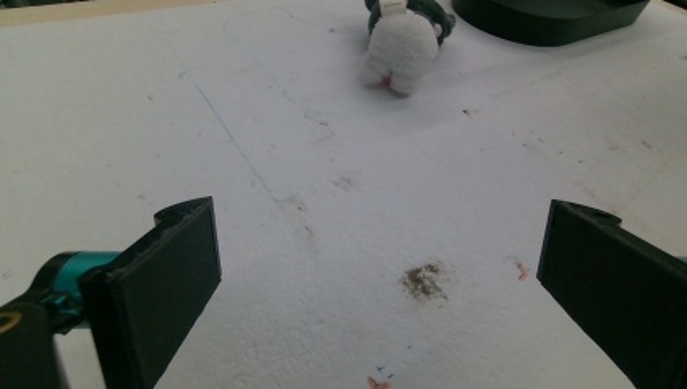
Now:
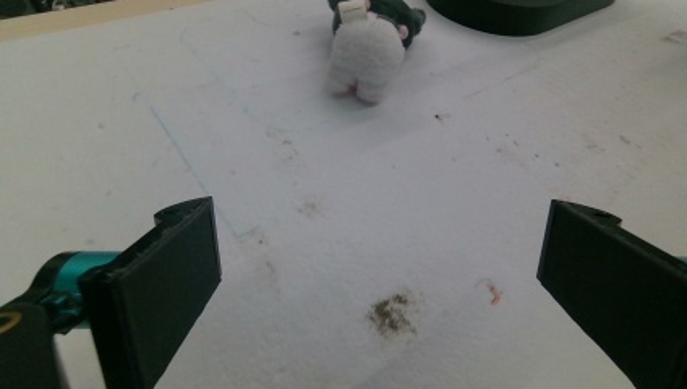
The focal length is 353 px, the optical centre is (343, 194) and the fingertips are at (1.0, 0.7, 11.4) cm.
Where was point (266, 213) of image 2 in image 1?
[305, 183]
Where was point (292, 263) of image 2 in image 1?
[329, 229]
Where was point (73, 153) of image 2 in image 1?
[125, 119]
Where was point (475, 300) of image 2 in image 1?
[503, 275]
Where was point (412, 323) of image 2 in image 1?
[443, 290]
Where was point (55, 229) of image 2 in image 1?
[111, 184]
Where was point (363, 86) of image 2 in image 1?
[397, 78]
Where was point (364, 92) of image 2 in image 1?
[398, 84]
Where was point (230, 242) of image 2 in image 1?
[271, 207]
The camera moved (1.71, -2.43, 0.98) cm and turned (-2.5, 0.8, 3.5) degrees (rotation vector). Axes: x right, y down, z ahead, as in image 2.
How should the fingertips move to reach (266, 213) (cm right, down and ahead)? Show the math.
Same point in image 1: (305, 183)
Lens distortion: small
Corrected for the turn = (305, 183) rotated by (2.5, -0.8, -3.5) degrees = (299, 170)
Parallax in y = 170 - 213 = -43 px
Pixels from centre = 170 - 194 = -24 px
Depth = (focal length * move down - pixels from centre * move ahead) / parallax = (353 * (-2.43) - (-24) * 0.98) / (-43) = (-857.79 - (-23.52)) / (-43) = -834.27 / (-43) = 19.4 cm
Right of the camera = (x - centre x) * depth / focal length = (266 - 343) * 19.4 / 353 = -4.2 cm
Down from the camera = (y - centre y) * depth / focal length = (213 - 194) * 19.4 / 353 = 1.0 cm
Offset = (right, down, depth) - fingertips = (-4.2, 1.0, 19.4) - (1.0, 0.7, 11.4) = (-5.2, 0.3, 8.0) cm
Would closing now pinch that exact spot? no
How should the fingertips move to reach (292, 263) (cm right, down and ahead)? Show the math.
Same point in image 1: (329, 229)
Lens distortion: small
Corrected for the turn = (329, 229) rotated by (2.5, -0.8, -3.5) degrees = (326, 214)
Parallax in y = 214 - 263 = -49 px
Pixels from centre = 214 - 194 = 20 px
Depth = (focal length * move down - pixels from centre * move ahead) / parallax = (353 * (-2.43) - 20 * 0.98) / (-49) = (-857.79 - 19.6) / (-49) = -877.39 / (-49) = 17.9 cm
Right of the camera = (x - centre x) * depth / focal length = (292 - 343) * 17.9 / 353 = -2.6 cm
Down from the camera = (y - centre y) * depth / focal length = (263 - 194) * 17.9 / 353 = 3.5 cm
Offset = (right, down, depth) - fingertips = (-2.6, 3.5, 17.9) - (1.0, 0.7, 11.4) = (-3.6, 2.8, 6.5) cm
Would closing now pinch that exact spot? no
